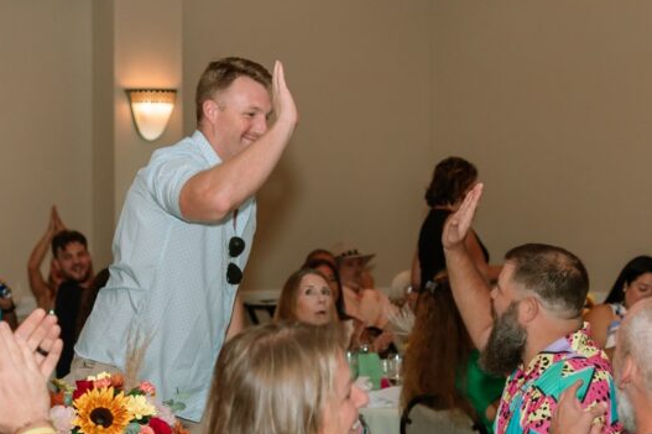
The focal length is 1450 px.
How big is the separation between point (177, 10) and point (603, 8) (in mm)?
3025

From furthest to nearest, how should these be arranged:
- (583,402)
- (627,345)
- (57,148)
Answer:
(57,148)
(583,402)
(627,345)

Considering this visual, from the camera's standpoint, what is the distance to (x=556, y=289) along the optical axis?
151 inches

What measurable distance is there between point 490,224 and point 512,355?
7.41m

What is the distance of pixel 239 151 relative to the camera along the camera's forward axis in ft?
12.6

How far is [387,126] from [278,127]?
8102mm

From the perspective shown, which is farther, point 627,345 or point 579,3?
point 579,3

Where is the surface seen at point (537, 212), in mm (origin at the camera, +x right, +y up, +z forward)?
(1585, 37, 10868)

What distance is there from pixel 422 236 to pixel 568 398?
5.57 metres

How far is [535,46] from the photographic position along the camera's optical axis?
10.9 metres

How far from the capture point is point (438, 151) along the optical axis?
1169 centimetres

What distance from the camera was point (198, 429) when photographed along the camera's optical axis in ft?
12.8

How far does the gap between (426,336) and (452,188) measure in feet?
11.2

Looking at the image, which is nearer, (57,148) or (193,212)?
(193,212)

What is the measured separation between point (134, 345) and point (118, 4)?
21.4 feet

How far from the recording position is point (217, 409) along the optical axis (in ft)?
8.28

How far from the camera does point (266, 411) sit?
246 centimetres

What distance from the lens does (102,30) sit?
9983 millimetres

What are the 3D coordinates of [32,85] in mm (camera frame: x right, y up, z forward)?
(-1997, 892, 9917)

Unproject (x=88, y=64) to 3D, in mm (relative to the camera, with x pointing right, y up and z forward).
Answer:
(-1656, 1060, 10156)

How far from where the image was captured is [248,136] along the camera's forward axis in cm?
383

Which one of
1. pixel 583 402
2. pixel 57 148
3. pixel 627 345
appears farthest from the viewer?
pixel 57 148
